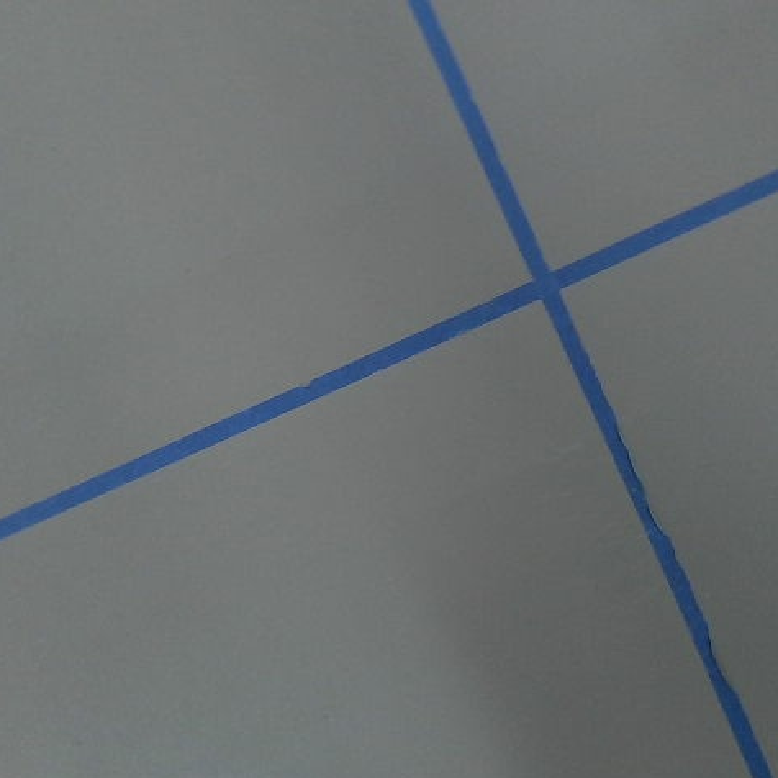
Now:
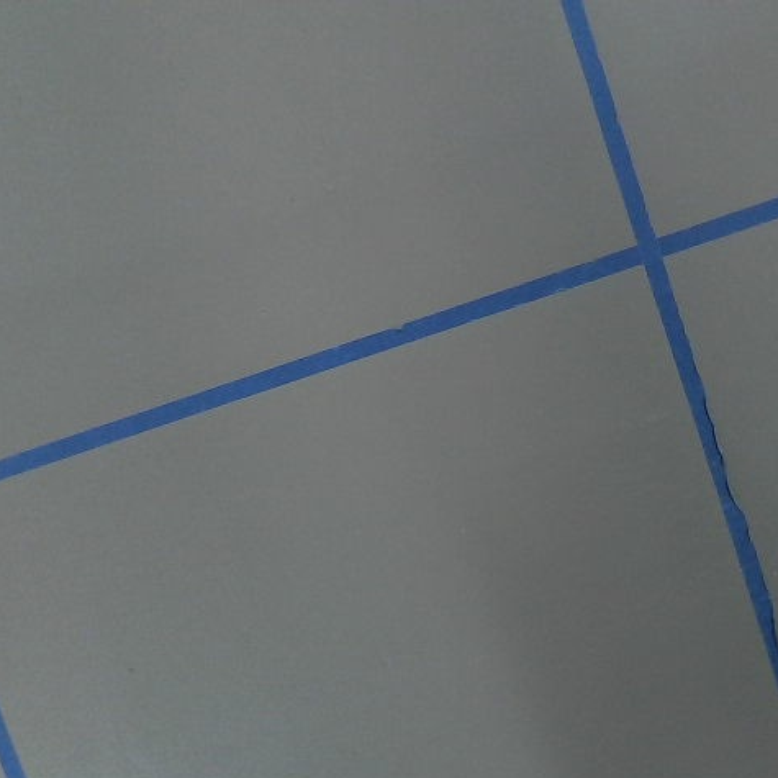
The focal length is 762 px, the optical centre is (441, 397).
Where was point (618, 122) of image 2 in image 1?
[501, 161]
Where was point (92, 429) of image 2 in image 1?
[18, 513]
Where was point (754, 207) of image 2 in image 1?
[646, 230]
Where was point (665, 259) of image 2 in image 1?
[563, 292]
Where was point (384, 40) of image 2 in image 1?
[263, 105]
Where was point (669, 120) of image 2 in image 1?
[551, 154]
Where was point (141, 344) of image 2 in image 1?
[57, 426]
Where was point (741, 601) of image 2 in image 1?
[675, 626]
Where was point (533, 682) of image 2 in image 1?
[474, 724]
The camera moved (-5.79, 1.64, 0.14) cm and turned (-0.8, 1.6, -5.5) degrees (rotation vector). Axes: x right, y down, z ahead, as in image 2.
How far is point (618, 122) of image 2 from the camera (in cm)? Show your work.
In image 1: (501, 161)
Lens distortion: small
Without the rotation = (501, 161) rotated by (0.8, -1.6, 5.5) degrees = (503, 156)
Parallax in x = 503 - 618 = -115 px
Pixels from centre = 503 - 441 = 62 px
Depth = (focal length · move right - pixels from centre · move ahead) / parallax = (762 · (-5.79) - 62 · 0.14) / (-115) = (-4411.98 - 8.68) / (-115) = -4420.66 / (-115) = 38.4 cm
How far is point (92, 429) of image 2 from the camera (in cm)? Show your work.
In image 1: (18, 513)
Lens distortion: small
Without the rotation = (18, 513) rotated by (0.8, -1.6, 5.5) degrees = (-18, 461)
Parallax in x = -18 - 92 = -110 px
Pixels from centre = -18 - 441 = -459 px
Depth = (focal length · move right - pixels from centre · move ahead) / parallax = (762 · (-5.79) - (-459) · 0.14) / (-110) = (-4411.98 - (-64.26)) / (-110) = -4347.72 / (-110) = 39.5 cm
